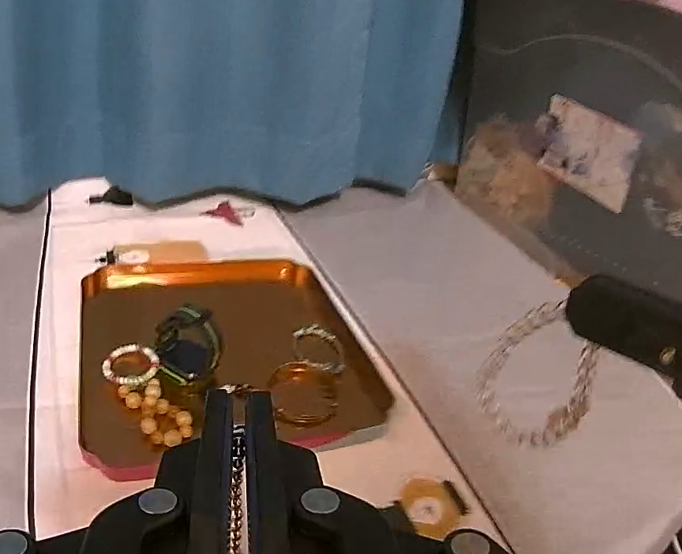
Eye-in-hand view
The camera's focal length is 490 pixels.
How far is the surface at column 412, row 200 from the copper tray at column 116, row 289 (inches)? 20.6 in.
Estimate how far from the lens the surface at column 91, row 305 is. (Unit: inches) 17.4 in.
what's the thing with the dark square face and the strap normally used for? it looks like a watch, so it's normally worn on the wrist to tell the time.
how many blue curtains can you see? there's one blue curtain.
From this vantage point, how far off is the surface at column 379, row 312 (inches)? 20.9 in.
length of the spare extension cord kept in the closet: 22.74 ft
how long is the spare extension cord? 22.74 ft
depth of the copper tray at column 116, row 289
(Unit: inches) 18.6 in.
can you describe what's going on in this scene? a shiny tray holding a few pieces of jewelry sits on a pale surface, with a blue curtain hanging behind it. a black gripper reaches in from the bottom with a chain hanging at its jaws, and a clear beaded loop hangs from another dark arm on the right.
